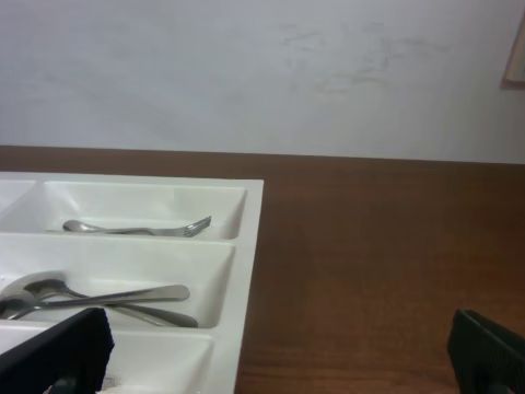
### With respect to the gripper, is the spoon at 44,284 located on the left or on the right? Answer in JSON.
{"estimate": "left"}

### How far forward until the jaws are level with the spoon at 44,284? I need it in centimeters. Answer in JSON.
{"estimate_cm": 18.9}

